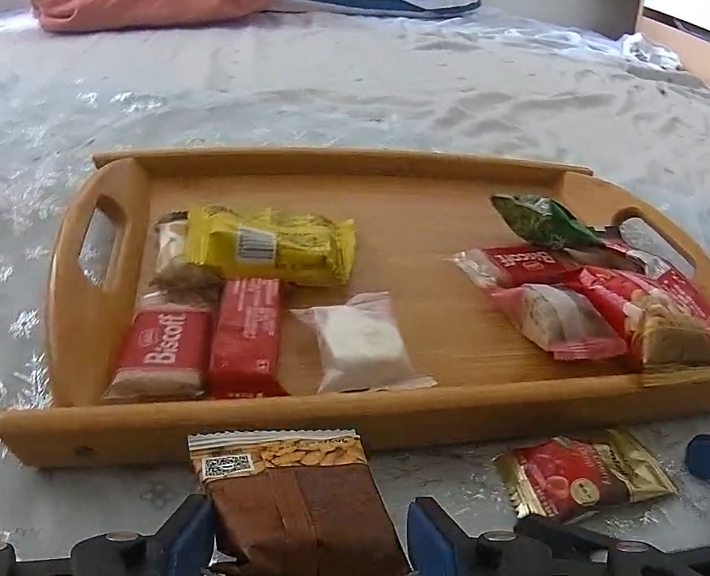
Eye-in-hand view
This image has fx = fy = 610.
Q1. the depth at pixel (x=643, y=462)? No need to be exact.
A1. 223 mm

Q2. Is the distance from the camera to pixel (x=214, y=130) greater than the distance to pixel (x=637, y=263)?
A2. Yes

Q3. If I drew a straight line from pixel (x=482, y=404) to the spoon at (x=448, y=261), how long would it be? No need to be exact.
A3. I can't spot any spoon.

